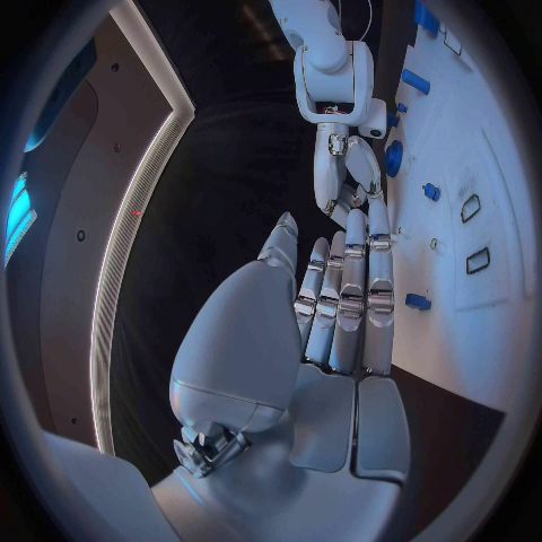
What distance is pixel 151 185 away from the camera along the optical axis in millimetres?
992

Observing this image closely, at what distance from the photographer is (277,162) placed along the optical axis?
0.718 metres

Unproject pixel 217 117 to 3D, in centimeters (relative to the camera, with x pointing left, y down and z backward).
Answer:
(46.8, -103.2, -98.6)

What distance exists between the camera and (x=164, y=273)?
78.4 cm

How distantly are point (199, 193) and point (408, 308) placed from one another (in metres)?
1.011

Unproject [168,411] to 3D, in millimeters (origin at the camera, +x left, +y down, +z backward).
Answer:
(595, 640, -608)

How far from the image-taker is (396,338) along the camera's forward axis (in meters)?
0.154

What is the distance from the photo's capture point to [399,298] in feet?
0.555

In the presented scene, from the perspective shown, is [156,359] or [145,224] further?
[145,224]

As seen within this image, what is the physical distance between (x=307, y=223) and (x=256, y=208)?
245 mm

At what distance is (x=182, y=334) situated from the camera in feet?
2.208

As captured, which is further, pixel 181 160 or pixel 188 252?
pixel 181 160

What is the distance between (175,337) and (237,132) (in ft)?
3.546

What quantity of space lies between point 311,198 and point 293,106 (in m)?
0.641

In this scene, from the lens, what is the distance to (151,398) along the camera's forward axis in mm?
655

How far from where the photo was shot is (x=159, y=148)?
99.8cm

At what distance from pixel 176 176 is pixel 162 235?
0.397 m

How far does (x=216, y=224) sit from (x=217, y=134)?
65.2 cm

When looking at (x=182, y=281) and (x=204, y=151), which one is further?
(x=204, y=151)

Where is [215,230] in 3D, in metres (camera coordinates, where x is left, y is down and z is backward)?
(0.295, -0.166, -0.733)

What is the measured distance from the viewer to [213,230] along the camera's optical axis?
0.735 meters
